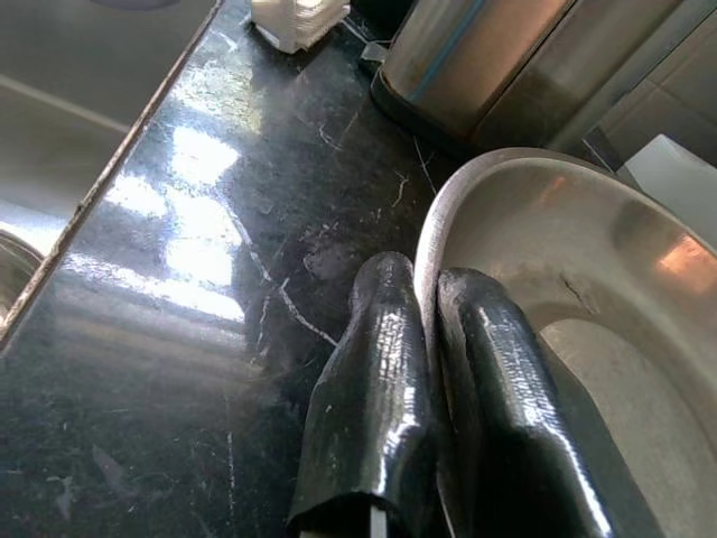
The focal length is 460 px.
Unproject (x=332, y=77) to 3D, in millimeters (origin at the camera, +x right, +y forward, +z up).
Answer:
(-13, 225, 92)

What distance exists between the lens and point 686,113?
0.509m

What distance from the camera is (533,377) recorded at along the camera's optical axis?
6.1 cm

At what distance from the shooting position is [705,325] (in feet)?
0.616

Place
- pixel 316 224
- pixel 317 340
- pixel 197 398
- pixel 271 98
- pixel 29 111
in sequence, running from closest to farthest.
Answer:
1. pixel 197 398
2. pixel 317 340
3. pixel 316 224
4. pixel 271 98
5. pixel 29 111

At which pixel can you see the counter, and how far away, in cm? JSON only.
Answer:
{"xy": [192, 280], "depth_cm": 11.4}

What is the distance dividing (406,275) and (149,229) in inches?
2.73

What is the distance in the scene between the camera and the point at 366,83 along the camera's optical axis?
0.786ft

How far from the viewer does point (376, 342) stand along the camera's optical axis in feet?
0.220

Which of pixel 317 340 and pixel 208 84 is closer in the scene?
pixel 317 340

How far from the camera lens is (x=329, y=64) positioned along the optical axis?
0.233 m

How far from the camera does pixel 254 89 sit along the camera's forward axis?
18.6cm

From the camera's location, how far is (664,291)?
0.641 feet

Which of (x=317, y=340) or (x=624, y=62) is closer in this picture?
(x=317, y=340)

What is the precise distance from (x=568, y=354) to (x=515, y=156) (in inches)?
3.07

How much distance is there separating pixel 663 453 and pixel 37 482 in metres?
0.186

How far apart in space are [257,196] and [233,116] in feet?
0.140

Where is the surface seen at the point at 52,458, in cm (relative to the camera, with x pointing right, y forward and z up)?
(-5.4, 7.8, -3.5)
